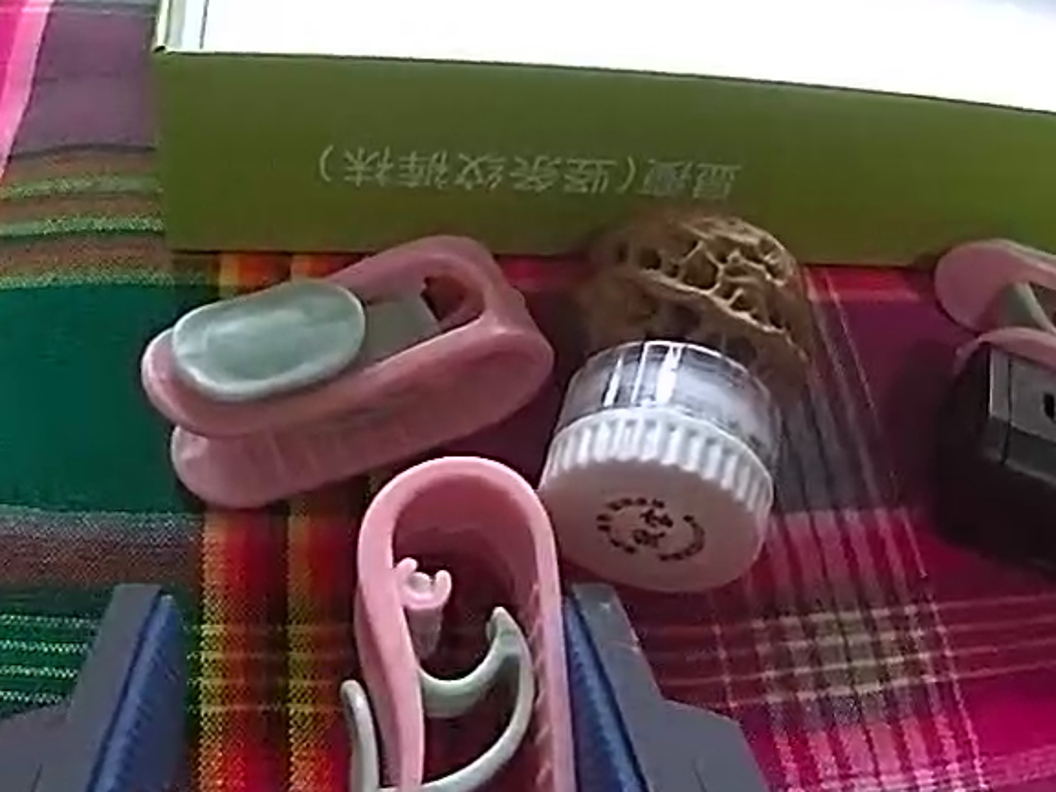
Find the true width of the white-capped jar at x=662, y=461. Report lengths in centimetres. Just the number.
2.5
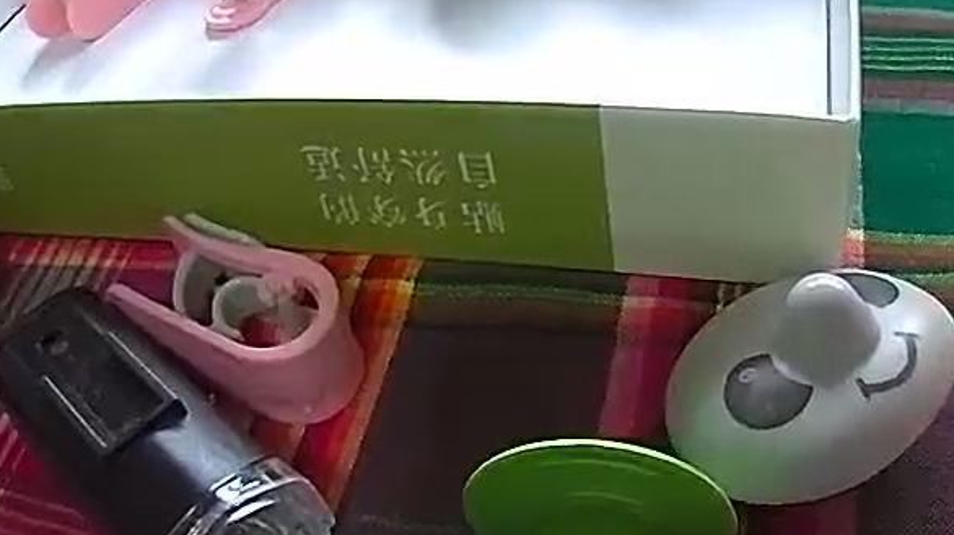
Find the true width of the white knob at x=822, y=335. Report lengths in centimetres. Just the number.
1.3
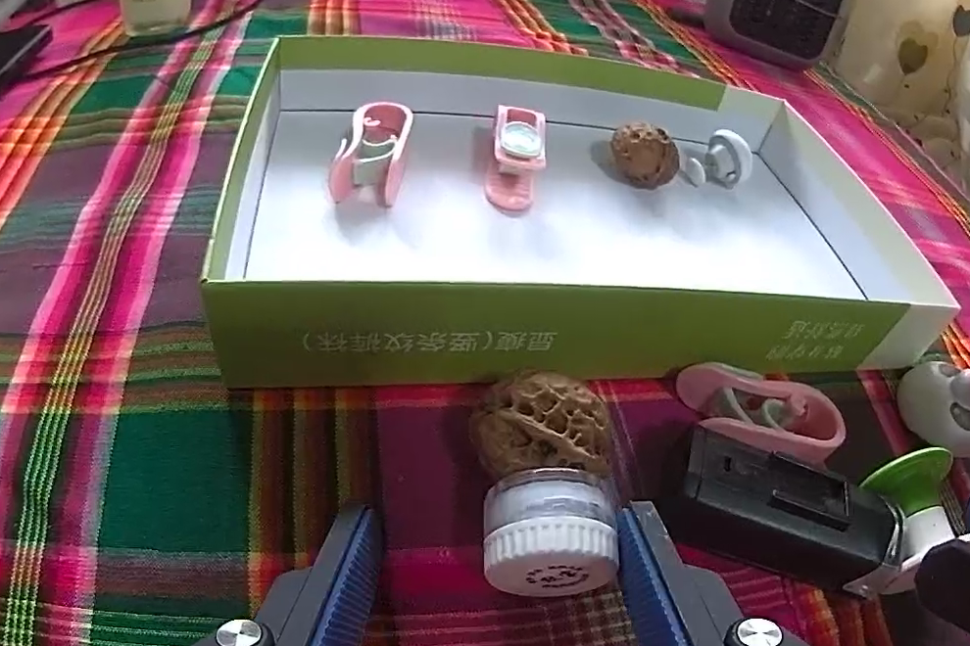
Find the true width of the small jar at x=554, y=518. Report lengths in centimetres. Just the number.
2.5
